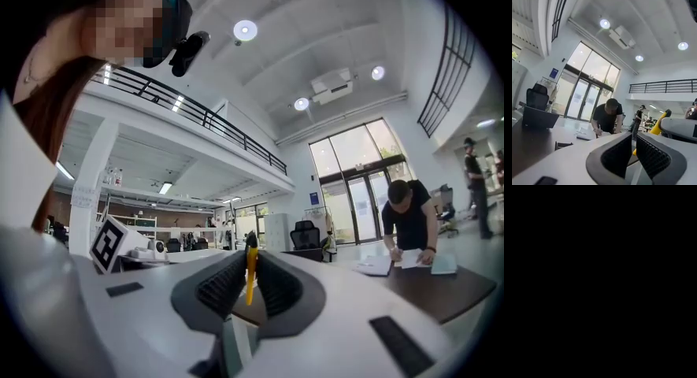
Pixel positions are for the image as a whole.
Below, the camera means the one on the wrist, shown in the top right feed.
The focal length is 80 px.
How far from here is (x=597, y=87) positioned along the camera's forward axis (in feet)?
17.409

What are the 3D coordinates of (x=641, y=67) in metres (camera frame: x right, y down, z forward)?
(3.005, -2.170, 6.007)

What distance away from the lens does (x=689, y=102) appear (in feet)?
8.382

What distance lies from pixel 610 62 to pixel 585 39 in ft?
7.252

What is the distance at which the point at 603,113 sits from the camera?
1274 millimetres

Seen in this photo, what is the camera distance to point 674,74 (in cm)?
348.0

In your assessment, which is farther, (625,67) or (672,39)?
(625,67)

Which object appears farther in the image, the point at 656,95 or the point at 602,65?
the point at 602,65

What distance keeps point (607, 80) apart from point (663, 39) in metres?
4.618

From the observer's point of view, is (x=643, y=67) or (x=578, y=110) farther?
(x=643, y=67)

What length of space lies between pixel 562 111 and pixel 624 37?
5.122 meters

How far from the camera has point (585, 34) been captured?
4.216 metres

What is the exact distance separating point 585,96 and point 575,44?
3000 millimetres

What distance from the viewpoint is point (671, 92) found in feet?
11.052

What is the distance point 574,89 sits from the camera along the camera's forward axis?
460.9 centimetres

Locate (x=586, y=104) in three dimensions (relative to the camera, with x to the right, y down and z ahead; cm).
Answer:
(-109.0, 72.4, 490.9)

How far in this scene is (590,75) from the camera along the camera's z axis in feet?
16.555
